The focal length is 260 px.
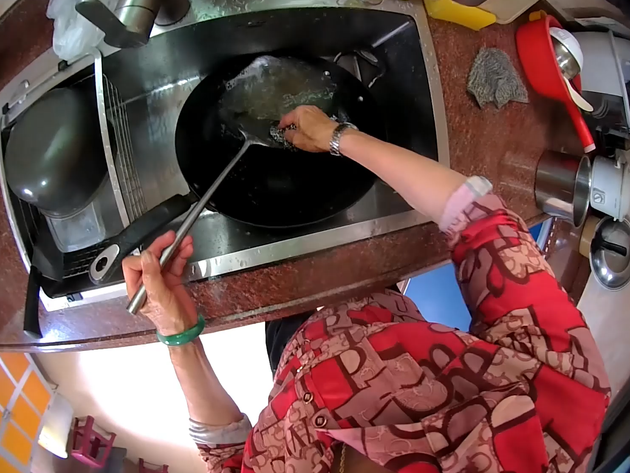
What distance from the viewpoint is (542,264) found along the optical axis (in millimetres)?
162

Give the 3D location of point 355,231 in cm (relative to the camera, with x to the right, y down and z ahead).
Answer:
(5.5, -0.7, 35.5)

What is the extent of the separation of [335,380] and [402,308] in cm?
24.9

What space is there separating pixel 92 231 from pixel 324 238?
0.34 meters

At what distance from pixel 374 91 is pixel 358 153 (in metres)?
0.16

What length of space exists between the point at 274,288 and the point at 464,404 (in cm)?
28.6

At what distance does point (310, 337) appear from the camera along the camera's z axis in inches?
14.73

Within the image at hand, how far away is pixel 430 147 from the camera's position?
360 mm

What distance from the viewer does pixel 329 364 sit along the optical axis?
0.765 feet

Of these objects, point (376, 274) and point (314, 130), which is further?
point (376, 274)

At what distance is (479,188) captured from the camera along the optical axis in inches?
9.12

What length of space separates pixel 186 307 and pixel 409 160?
1.033 ft

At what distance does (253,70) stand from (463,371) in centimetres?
51.1

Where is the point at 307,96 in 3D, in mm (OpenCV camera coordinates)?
(-10, -258, 434)

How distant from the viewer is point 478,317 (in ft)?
0.60

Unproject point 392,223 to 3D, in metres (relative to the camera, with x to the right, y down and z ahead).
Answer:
(0.113, -0.020, 0.370)

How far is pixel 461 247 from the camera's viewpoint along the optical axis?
0.24 meters

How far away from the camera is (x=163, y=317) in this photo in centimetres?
23.7

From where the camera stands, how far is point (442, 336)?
0.18 meters
